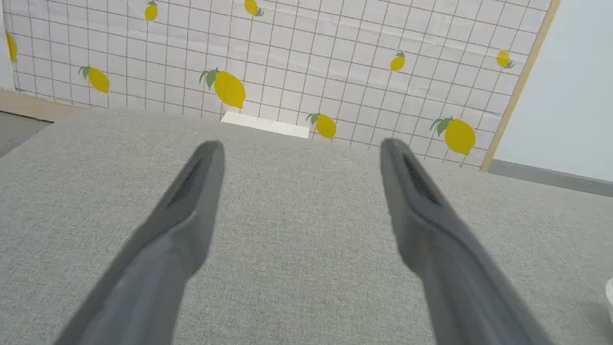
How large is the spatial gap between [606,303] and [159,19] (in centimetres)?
95.7

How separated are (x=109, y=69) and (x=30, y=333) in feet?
2.994

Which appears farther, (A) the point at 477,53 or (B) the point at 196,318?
(A) the point at 477,53

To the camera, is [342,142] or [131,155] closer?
[131,155]

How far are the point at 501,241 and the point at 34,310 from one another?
37.3cm

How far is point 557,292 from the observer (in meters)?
0.340

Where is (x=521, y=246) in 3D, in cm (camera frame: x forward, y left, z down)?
(38.5, -19.8, 6.7)

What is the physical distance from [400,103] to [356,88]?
4.61 inches

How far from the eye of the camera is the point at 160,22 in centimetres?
92.1

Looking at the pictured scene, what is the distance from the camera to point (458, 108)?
3.271 feet

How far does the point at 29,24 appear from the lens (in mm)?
939

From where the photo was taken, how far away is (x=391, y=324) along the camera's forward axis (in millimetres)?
285

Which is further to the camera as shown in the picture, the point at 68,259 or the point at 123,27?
the point at 123,27

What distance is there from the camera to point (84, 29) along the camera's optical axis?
941 millimetres

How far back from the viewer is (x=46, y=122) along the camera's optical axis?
3.626ft

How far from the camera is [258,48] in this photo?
94.5 centimetres

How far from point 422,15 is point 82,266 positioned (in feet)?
2.791

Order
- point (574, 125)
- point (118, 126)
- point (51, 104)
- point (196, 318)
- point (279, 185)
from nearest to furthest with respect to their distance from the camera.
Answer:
point (196, 318) → point (279, 185) → point (118, 126) → point (51, 104) → point (574, 125)

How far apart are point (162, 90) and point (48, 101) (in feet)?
1.112

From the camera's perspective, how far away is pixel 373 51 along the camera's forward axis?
3.071 ft

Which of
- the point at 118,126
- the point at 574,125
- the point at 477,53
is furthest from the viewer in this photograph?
the point at 574,125

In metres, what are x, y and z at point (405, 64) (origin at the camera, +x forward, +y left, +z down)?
(0.947, -0.238, -0.261)

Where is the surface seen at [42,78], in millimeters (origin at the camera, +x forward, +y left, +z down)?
(1018, 710, -252)
